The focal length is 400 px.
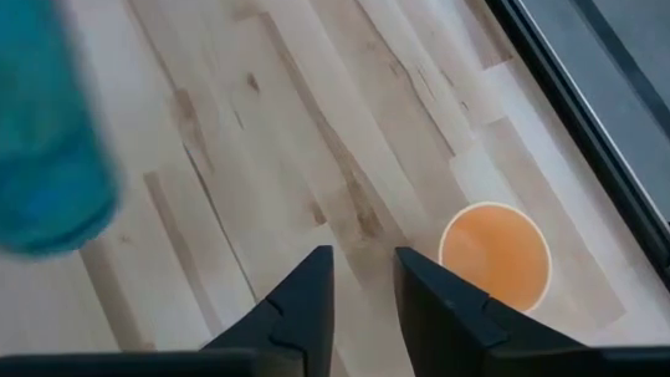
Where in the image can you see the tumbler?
(14, 120)

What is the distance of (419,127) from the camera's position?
409 millimetres

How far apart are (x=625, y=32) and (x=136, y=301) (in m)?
1.992

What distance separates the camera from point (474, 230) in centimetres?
35.3

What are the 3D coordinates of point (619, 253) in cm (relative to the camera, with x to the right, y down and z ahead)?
(28.4, 6.4, 39.8)

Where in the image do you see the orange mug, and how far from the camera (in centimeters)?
(495, 256), 35.0 centimeters

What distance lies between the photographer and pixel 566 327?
373 millimetres

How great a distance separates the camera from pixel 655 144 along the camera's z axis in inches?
59.36

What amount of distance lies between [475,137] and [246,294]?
270 mm

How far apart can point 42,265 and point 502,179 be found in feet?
1.397

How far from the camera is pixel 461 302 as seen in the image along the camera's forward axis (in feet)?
0.243

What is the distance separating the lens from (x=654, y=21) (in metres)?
1.649

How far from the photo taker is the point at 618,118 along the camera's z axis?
151.8 cm

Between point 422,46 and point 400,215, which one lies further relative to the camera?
point 422,46

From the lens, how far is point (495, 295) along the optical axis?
0.330m

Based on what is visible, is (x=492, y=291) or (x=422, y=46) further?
(x=422, y=46)

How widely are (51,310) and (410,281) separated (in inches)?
13.91

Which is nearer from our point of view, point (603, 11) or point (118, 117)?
point (118, 117)

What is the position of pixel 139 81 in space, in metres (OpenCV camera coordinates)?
(-0.187, -0.102, 0.388)
